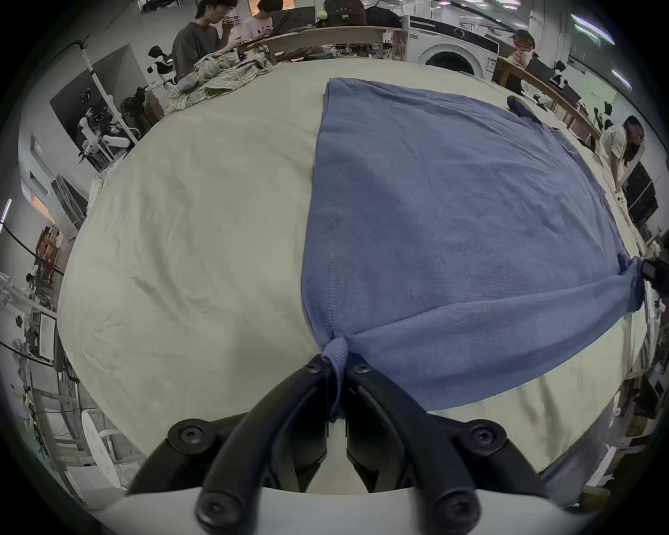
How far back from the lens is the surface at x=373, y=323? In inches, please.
5.2

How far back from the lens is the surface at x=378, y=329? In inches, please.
5.1

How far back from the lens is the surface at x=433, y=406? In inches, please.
4.8

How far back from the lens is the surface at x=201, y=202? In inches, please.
6.4

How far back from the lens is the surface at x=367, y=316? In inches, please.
5.2

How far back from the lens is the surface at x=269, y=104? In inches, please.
9.4

